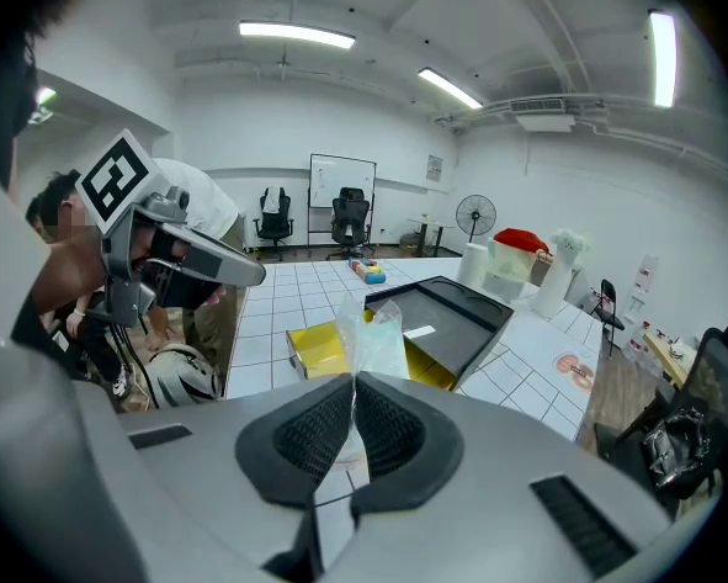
Prompt: Give me the depth of the container located at (323, 348). Give it in meters. Return JSON.
Response: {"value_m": 0.31}

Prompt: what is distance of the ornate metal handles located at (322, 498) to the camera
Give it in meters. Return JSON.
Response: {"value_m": null}

